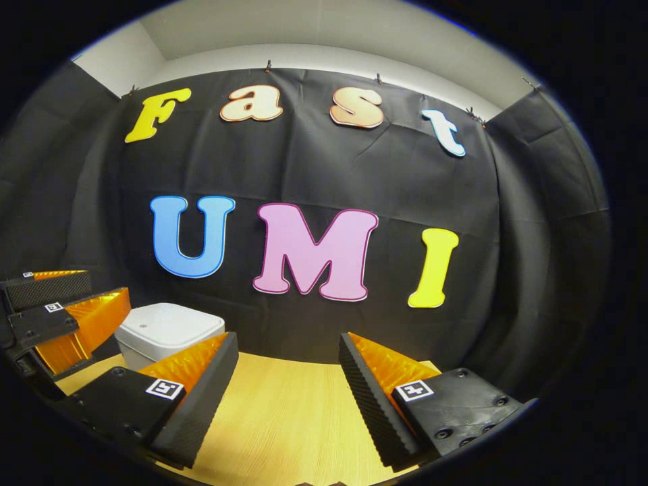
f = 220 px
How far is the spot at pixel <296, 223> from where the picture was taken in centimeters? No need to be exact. 58 centimeters
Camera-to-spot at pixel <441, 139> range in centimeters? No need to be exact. 63 centimeters
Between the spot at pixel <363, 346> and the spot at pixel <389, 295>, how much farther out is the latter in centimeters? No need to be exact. 49 centimeters
